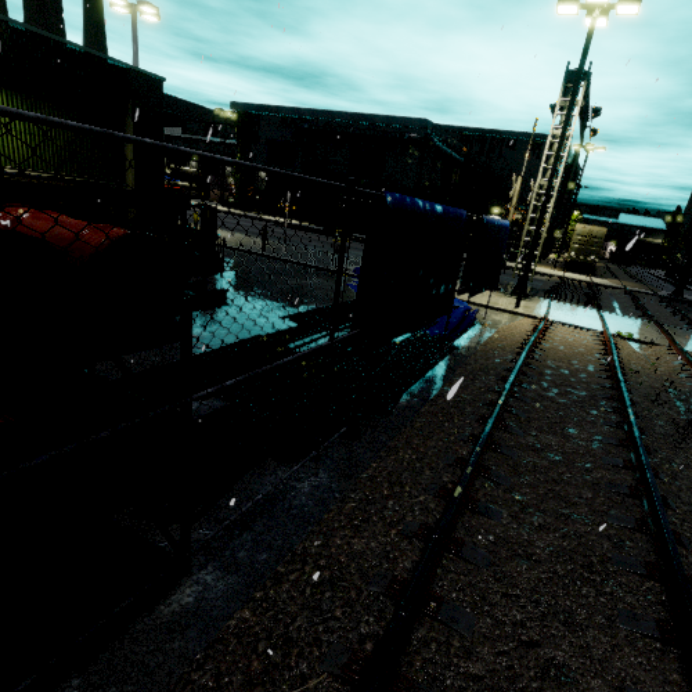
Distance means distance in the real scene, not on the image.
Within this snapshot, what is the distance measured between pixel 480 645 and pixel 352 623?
0.96 m

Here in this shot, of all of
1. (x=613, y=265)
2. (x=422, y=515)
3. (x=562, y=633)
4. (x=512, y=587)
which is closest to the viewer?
(x=562, y=633)

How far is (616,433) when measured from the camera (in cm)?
689

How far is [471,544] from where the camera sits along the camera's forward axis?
13.2 feet

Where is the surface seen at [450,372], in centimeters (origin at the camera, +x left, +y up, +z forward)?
(-223, -58, 922)

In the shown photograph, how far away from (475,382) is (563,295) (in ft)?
61.9

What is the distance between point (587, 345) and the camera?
507 inches

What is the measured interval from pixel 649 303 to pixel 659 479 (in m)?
26.1

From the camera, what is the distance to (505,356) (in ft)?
34.1

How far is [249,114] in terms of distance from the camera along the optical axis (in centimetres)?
4941

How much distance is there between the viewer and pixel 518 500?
4846 millimetres

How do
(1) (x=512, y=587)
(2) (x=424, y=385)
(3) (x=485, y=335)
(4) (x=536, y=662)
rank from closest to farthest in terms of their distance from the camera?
1. (4) (x=536, y=662)
2. (1) (x=512, y=587)
3. (2) (x=424, y=385)
4. (3) (x=485, y=335)

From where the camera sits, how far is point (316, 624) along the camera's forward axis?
3140mm

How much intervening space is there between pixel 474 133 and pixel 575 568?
239 feet

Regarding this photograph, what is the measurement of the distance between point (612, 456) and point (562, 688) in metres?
4.19

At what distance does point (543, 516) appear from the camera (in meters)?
4.60

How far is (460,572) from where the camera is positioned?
3.71m

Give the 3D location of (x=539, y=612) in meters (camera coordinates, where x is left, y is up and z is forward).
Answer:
(-1.58, -2.18, 3.39)

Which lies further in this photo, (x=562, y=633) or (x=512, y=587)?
(x=512, y=587)

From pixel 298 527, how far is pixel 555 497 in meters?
3.03

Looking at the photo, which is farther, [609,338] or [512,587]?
[609,338]

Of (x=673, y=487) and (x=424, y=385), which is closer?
(x=673, y=487)

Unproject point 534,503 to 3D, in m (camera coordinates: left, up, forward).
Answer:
(-2.17, -1.80, 4.83)
